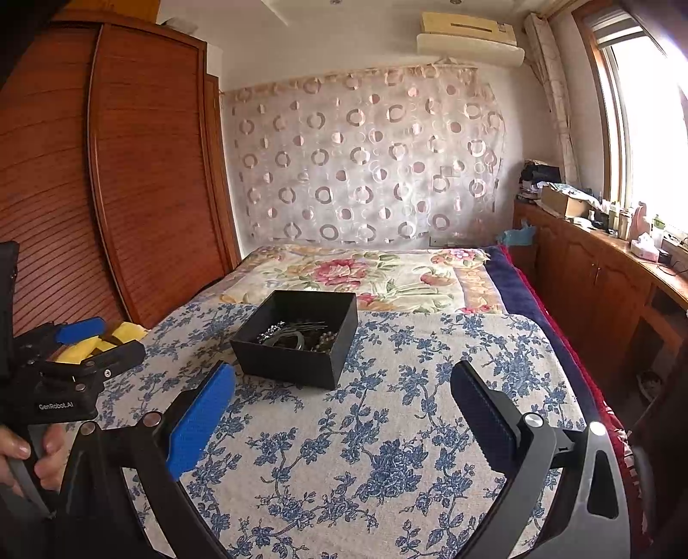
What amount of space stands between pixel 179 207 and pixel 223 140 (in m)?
1.40

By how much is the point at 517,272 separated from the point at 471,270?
0.24 m

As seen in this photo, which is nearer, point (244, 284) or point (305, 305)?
point (305, 305)

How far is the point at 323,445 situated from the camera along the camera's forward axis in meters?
0.22

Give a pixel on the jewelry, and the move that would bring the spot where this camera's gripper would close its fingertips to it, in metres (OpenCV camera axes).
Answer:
[299, 337], offset (-0.056, 0.024, 0.199)

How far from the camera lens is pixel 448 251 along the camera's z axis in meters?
1.36

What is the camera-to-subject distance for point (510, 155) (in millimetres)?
1618

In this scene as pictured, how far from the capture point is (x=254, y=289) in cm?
113.7

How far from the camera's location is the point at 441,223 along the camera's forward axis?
2.01 m

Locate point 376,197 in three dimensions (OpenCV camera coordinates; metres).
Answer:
(0.272, -0.746, 2.032)

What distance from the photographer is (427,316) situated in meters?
0.39

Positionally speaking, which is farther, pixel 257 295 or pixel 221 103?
pixel 221 103

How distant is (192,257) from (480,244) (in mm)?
2075

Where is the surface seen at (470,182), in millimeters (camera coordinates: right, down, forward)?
(1010, -852, 1795)

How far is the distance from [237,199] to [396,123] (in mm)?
1545

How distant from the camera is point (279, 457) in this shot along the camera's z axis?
0.21 m

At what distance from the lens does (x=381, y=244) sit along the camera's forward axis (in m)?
2.21

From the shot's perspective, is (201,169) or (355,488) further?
(201,169)
